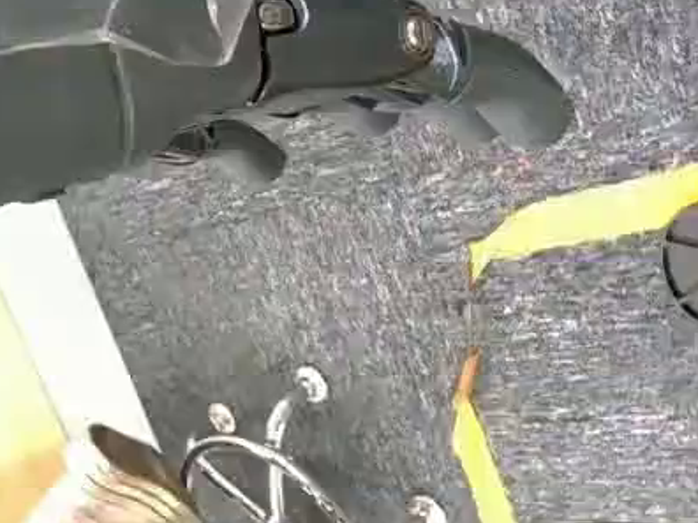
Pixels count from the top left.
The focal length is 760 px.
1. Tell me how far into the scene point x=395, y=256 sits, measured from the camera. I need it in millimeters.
Approx. 758 mm.
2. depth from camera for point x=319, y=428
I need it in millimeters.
Approx. 908 mm.
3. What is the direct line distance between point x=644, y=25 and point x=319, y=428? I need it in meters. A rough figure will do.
Approx. 0.57 m.
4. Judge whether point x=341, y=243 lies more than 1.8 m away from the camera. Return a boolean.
False
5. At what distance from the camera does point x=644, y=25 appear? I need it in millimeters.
Approx. 558 mm.
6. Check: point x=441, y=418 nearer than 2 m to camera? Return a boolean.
True
